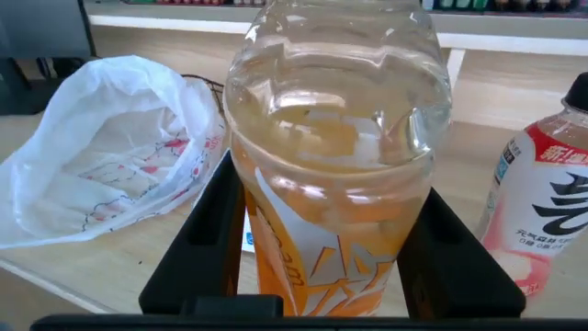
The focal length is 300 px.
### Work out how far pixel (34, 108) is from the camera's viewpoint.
67.7 cm

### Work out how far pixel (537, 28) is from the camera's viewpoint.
40.5 cm

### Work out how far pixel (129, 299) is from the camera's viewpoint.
31.3 cm

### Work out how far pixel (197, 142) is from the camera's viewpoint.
44.2 cm

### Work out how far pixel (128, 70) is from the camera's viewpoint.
50.8 cm

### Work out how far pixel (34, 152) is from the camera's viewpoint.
42.8 cm

